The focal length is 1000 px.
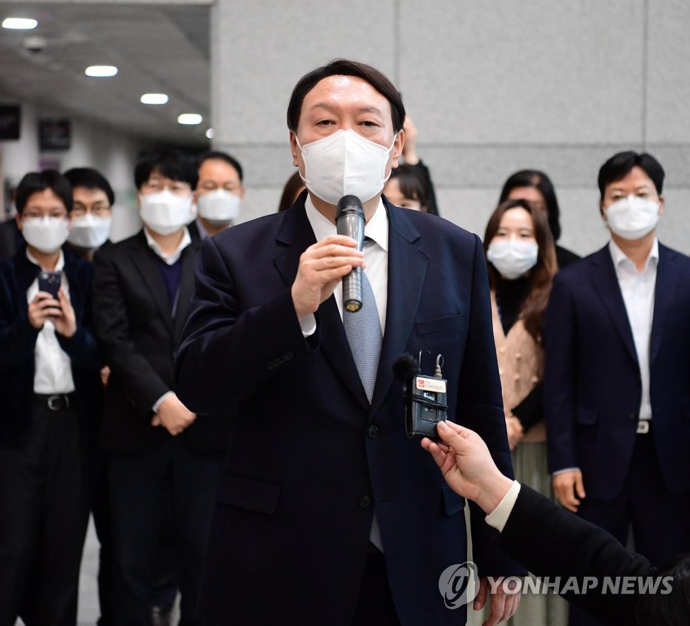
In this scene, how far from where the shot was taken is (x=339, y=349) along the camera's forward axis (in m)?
1.87

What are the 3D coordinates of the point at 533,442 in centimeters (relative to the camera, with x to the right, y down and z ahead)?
(70, 48, 374)

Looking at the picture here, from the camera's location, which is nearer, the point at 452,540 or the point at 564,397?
the point at 452,540

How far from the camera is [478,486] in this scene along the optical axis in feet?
5.82

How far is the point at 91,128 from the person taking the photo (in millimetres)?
13391

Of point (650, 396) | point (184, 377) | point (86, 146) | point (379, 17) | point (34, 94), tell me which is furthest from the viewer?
point (86, 146)

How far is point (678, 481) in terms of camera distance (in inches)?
134

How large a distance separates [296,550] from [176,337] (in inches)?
79.9

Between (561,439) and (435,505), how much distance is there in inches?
65.2

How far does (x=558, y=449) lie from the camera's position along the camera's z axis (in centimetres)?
351

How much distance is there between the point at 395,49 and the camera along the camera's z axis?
5.38 m

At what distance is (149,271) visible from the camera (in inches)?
153

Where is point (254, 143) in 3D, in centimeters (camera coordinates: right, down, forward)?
(-49, -92, 540)

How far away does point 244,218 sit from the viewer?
5.44 meters

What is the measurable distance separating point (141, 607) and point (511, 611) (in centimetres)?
209

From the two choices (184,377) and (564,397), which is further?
(564,397)

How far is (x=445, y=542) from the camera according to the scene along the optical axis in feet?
6.45

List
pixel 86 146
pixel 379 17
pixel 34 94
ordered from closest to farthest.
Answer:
pixel 379 17
pixel 34 94
pixel 86 146

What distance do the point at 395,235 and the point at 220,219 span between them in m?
2.58

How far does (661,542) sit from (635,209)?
117 cm

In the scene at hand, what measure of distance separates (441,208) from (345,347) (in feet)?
12.0

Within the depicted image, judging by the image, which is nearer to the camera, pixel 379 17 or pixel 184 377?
pixel 184 377

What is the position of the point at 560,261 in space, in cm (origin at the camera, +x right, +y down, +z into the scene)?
(90, -21, 416)
